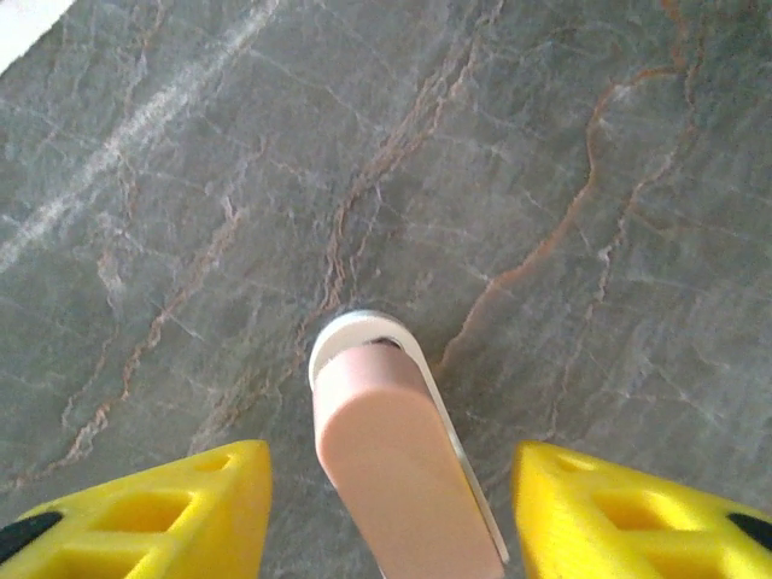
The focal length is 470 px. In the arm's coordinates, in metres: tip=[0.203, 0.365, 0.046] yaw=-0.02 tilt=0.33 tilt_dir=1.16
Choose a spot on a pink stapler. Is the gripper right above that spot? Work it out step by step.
Pink stapler: pixel (368, 422)
Going straight down, the gripper lands at: (392, 462)
Gap right in the image ≈ -0.005 m
Gap up in the image ≈ 0.015 m
Image right, in the arm's axes = (cos(yaw), sin(yaw)) = (cos(-0.02), sin(-0.02)) = (1.000, -0.020)
Image up, in the arm's axes = (-sin(yaw), cos(yaw)) = (0.020, 1.000)
Move = gap right × image right + gap up × image up = -0.005 × (1.000, -0.020) + 0.015 × (0.020, 1.000) = (-0.005, 0.015) m
New position = tip + move = (0.203, 0.365) + (-0.005, 0.015) = (0.198, 0.380) m
Length of the move = √((-0.005)² + 0.015²) = 0.016 m
Lined up (within 0.02 m)? 0.016 < 0.02, so yes
